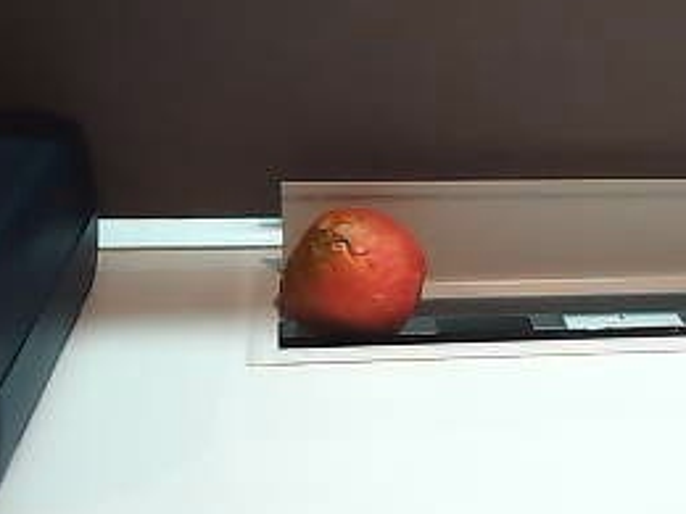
Estimate how far from the lens the spot at pixel column 56, row 9 is. (Unit: cm) No need to be exact.

About 66 cm

between the spot at pixel column 101, row 507 and the spot at pixel column 365, row 119 which is further from camera

The spot at pixel column 365, row 119

For the spot at pixel column 125, row 420 and the spot at pixel column 85, row 209, which is farther from the camera?

The spot at pixel column 85, row 209

The spot at pixel column 352, row 17: more than 100 cm from the lens or not? Reply YES or NO.

NO

What depth does the camera see the spot at pixel column 439, row 254 at, in cm? No need to be exact.

About 67 cm

What distance separates the spot at pixel column 56, row 9 from the spot at pixel column 439, row 254, in cm? No need to be exact.

About 24 cm

distance from the spot at pixel column 85, row 209 to the spot at pixel column 125, row 420, in cm? No need to be exact.

About 16 cm

How much is the distance from the spot at pixel column 352, row 17 to the spot at pixel column 101, row 507, in cm? No need to be exact.

About 31 cm

